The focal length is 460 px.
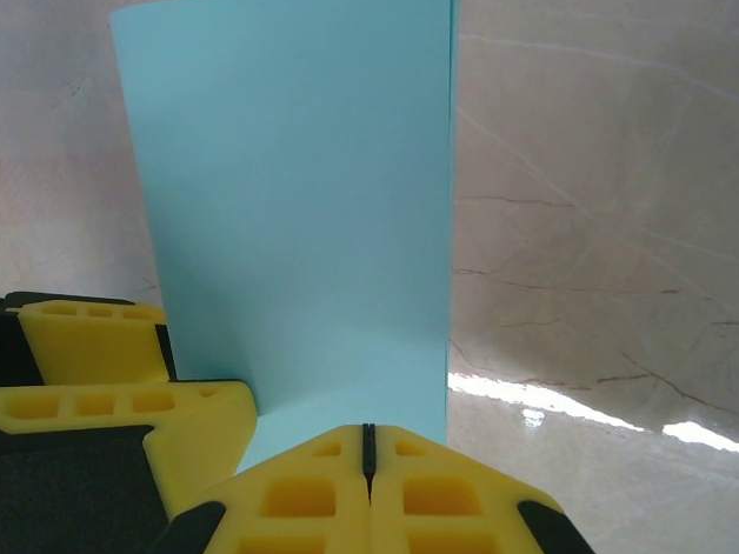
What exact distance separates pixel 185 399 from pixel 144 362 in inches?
2.14

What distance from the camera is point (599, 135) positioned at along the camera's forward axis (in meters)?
0.083

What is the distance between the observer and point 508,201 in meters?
0.095

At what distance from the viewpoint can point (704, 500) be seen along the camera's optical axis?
91 millimetres

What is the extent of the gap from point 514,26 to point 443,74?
16 mm

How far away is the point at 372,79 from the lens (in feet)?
0.328

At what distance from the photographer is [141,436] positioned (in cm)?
9.4

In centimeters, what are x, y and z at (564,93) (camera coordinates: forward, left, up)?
(8.4, -3.6, 3.4)

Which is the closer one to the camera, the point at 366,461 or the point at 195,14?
the point at 366,461

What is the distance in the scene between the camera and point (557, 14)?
0.081 meters

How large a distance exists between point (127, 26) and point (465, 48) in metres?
0.080

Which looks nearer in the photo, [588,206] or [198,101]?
[588,206]

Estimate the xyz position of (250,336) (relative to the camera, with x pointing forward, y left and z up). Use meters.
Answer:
(0.128, 0.033, -0.017)

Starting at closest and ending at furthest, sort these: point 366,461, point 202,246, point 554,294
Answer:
point 366,461
point 554,294
point 202,246

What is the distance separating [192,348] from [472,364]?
8.0 cm

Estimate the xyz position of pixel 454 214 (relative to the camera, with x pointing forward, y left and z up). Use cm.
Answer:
(10.3, -1.9, 1.4)

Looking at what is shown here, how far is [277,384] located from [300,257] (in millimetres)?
39

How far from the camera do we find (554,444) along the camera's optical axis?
0.105 metres

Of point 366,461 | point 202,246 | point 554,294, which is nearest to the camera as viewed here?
point 366,461

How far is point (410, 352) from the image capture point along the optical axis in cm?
11.7

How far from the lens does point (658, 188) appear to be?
0.264 ft

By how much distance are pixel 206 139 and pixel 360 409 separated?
8.1cm

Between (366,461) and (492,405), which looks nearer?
(366,461)
